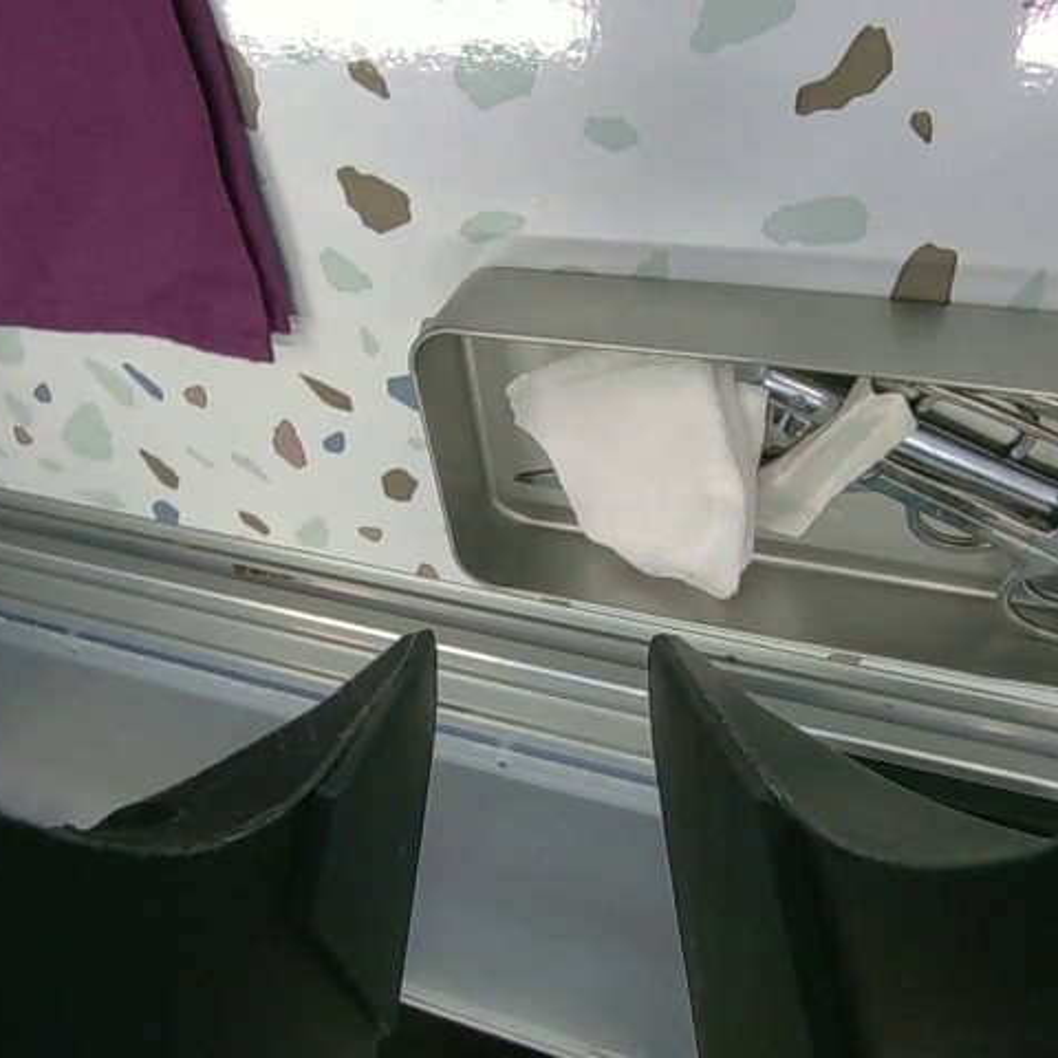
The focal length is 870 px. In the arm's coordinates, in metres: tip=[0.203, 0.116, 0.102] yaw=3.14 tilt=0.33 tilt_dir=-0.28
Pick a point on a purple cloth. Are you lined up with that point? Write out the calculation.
Purple cloth: at (38, 166)
Going straight down, the gripper lands at: (645, 399)
Gap right in the picture ≈ -0.173 m
Gap up in the picture ≈ 0.028 m
Picture right, in the arm's axes = (cos(yaw), sin(yaw)) = (cos(3.14), sin(3.14)) = (-1.000, 0.002)
Picture up, in the arm's axes = (-sin(yaw), cos(yaw)) = (-0.002, -1.000)
Move = gap right * picture right + gap up * picture up = -0.173 * (-1.000, 0.002) + 0.028 * (-0.002, -1.000) = (0.173, -0.028) m
Target = tip + move = (0.203, 0.116) + (0.173, -0.028) = (0.376, 0.088) m
Length of the move = sqrt(0.173^2 + (-0.028)^2) = 0.175 m
Lined up (within 0.02 m)? 0.175 >= 0.02, so no
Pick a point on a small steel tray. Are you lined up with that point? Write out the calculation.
Small steel tray: at (856, 589)
Going straight down, the gripper lands at: (645, 399)
Gap right in the picture ≈ 0.062 m
Gap up in the picture ≈ -0.065 m
Picture right, in the arm's axes = (cos(yaw), sin(yaw)) = (cos(3.14), sin(3.14)) = (-1.000, 0.002)
Picture up, in the arm's axes = (-sin(yaw), cos(yaw)) = (-0.002, -1.000)
Move = gap right * picture right + gap up * picture up = 0.062 * (-1.000, 0.002) + (-0.065) * (-0.002, -1.000) = (-0.062, 0.065) m
Target = tip + move = (0.203, 0.116) + (-0.062, 0.065) = (0.141, 0.181) m
Length of the move = sqrt((-0.062)^2 + 0.065^2) = 0.090 m
Lined up (within 0.02 m)? 0.090 >= 0.02, so no
